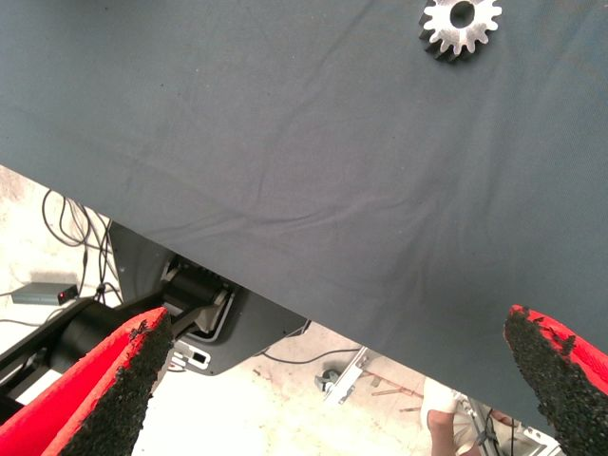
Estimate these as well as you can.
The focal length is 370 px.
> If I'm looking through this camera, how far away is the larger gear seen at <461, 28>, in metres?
It's 0.259 metres away.
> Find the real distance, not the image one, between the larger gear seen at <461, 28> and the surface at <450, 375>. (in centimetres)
Around 30.1 centimetres, point to point.
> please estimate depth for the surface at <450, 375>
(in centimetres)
34.8 centimetres, roughly.
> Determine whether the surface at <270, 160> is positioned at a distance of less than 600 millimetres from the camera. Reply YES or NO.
YES
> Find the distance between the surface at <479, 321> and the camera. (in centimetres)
33.2 centimetres.
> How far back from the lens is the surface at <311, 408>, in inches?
It's about 52.8 inches away.
